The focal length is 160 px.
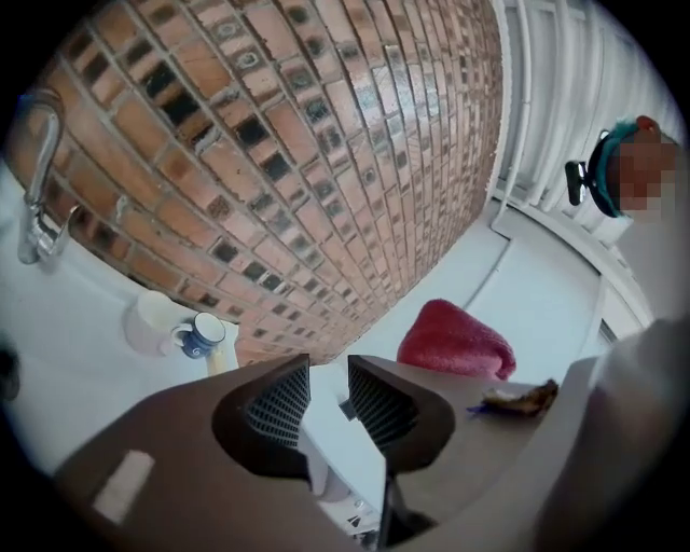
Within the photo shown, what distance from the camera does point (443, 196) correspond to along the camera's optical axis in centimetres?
64.9

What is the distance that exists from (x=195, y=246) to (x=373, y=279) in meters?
0.634

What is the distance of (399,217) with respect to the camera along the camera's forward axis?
0.556m

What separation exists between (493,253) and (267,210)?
1.492m

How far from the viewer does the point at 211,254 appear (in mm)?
274

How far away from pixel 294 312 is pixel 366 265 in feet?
1.019

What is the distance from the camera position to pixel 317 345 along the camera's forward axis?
0.811 metres

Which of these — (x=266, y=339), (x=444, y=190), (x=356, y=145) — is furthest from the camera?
(x=444, y=190)

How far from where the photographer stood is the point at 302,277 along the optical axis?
467 mm

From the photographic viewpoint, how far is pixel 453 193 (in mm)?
686

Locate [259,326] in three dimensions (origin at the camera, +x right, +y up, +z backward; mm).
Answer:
(-282, -166, -476)

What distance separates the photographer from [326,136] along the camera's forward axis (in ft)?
0.867

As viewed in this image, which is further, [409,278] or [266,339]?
[409,278]

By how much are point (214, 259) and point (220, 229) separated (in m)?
0.069

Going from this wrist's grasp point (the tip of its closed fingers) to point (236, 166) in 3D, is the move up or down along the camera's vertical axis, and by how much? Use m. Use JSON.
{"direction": "up", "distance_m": 0.236}

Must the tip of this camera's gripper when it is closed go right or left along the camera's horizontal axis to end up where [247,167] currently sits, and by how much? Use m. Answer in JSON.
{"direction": "left", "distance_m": 0.180}

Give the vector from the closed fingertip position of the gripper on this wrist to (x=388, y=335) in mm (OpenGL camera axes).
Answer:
(275, -364, -947)

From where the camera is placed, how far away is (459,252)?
3.709 ft

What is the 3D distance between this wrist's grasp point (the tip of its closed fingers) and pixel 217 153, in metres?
0.336

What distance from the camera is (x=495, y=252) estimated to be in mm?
1020

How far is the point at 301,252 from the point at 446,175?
2.186 ft

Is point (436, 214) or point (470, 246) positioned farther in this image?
point (470, 246)

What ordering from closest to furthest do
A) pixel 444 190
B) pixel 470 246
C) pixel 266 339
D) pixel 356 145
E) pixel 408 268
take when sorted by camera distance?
pixel 356 145, pixel 266 339, pixel 444 190, pixel 408 268, pixel 470 246

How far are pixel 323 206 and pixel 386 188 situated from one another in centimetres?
20.5

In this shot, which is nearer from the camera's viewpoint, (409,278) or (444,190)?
(444,190)

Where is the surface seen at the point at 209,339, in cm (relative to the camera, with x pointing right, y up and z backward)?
(-27.8, -13.0, -26.0)

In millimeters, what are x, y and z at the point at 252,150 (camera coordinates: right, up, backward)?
(-159, 210, -213)
